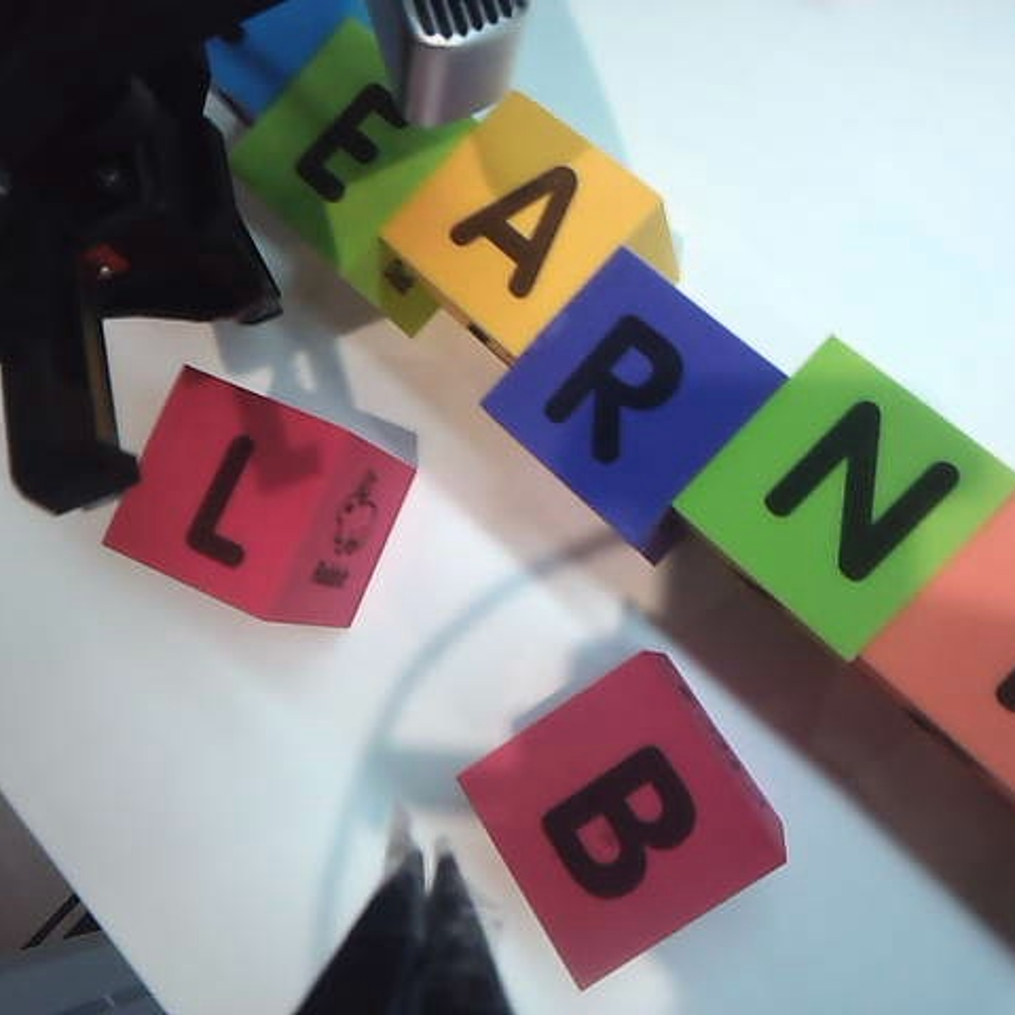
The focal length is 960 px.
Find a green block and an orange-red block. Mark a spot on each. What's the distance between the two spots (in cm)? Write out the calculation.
Green block: pixel (844, 561), depth ≈ 20.0 cm
Orange-red block: pixel (261, 506), depth ≈ 23.5 cm
Offset across the image ≈ 13.1 cm
Depth offset = 23.5 - 20.0 = 3.5 cm
Straight-line distance = √(offset across the image² + depth offset²) = √(13.1² + 3.5²) = 13.6 cm
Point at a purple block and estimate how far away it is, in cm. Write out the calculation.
Position in the image: (633, 385)
Opposite edges: (568, 482), (707, 315)
Apparent size = √((707 - 568)² + (482 - 315)²) = 217 px
Actual size ≈ 4.9 cm
Depth = focal length · actual size / apparent size = 960 · 4.9 / 217 = 21.7 cm
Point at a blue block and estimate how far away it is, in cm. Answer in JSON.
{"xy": [252, 68], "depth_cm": 25.6}
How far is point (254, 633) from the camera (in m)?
0.28
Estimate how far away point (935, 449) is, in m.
0.20
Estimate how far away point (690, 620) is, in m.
0.26
